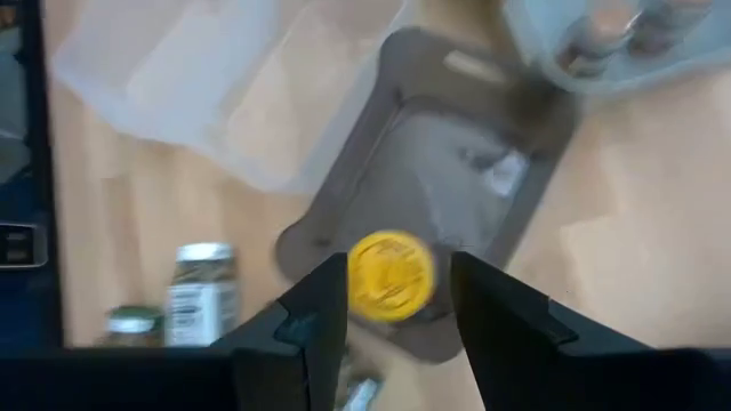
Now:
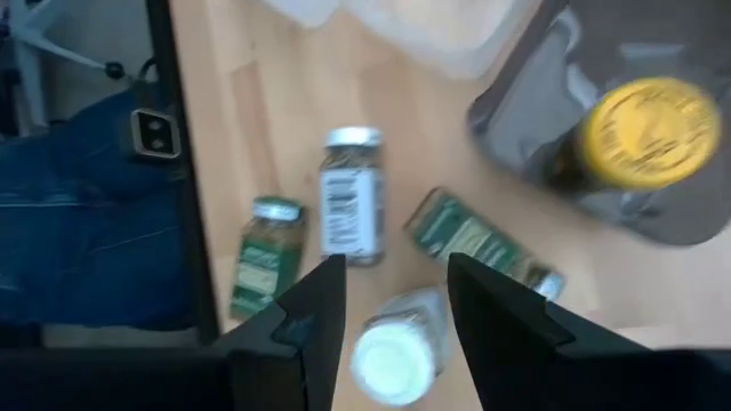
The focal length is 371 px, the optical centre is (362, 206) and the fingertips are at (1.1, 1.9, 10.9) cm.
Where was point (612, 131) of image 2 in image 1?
[360, 274]
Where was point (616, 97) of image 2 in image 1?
[363, 245]
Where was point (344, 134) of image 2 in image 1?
[192, 250]
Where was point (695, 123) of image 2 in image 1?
[416, 269]
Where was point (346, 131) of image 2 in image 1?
[195, 248]
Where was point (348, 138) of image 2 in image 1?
[195, 255]
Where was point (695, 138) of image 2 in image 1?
[416, 282]
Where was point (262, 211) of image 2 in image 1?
[115, 325]
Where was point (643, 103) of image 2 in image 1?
[380, 252]
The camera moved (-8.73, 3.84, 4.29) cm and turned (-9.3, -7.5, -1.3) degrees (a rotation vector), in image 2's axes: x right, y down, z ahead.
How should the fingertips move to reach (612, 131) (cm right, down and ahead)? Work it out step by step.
In image 1: (360, 274)
Lens distortion: small
Without the rotation = (360, 274) rotated by (9.3, 7.5, 1.3) degrees = (408, 214)
Parallax in x = 408 − 612 = -204 px
Pixels from centre = 408 − 362 = 46 px
Depth = (focal length × move right − pixels from centre × move ahead) / parallax = (371 × (-8.73) − 46 × 4.29) / (-204) = (-3238.83 − 197.34) / (-204) = -3436.17 / (-204) = 16.8 cm
Right of the camera ≈ 11.5 cm
Down from the camera ≈ -3.4 cm
From the fingertips = (right, down, depth) − fingertips = (11.5, -3.4, 16.8) − (1.1, 1.9, 10.9) = (10.4, -5.3, 5.9) cm
Between the fingers? no
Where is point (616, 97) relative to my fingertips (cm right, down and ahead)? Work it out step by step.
In image 1: (363, 245)
Lens distortion: small
Without the rotation = (363, 245) rotated by (9.3, 7.5, 1.3) degrees = (412, 185)
Parallax in x = 412 − 616 = -204 px
Pixels from centre = 412 − 362 = 50 px
Depth = (focal length × move right − pixels from centre × move ahead) / parallax = (371 × (-8.73) − 50 × 4.29) / (-204) = (-3238.83 − 214.5) / (-204) = -3453.33 / (-204) = 16.9 cm
Right of the camera = (x − centre x) × depth / focal length = (616 − 362) × 16.9 / 371 = 11.6 cm
Down from the camera = (y − centre y) × depth / focal length = (97 − 206) × 16.9 / 371 = -5.0 cm
From the fingertips = (right, down, depth) − fingertips = (11.6, -5.0, 16.9) − (1.1, 1.9, 10.9) = (10.5, -6.9, 6.0) cm
Between the fingers? no
